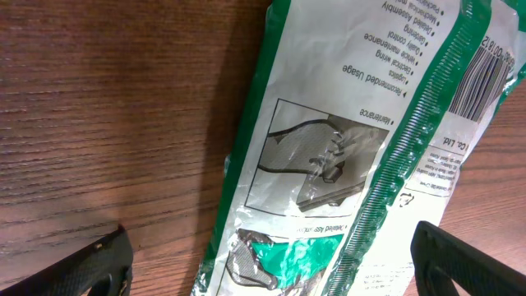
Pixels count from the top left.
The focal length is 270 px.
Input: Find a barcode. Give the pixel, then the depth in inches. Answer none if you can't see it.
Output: [485, 69], 4.4 inches
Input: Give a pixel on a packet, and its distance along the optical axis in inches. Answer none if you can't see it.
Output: [345, 156], 3.9 inches
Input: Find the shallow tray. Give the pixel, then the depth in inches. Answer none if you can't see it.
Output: none
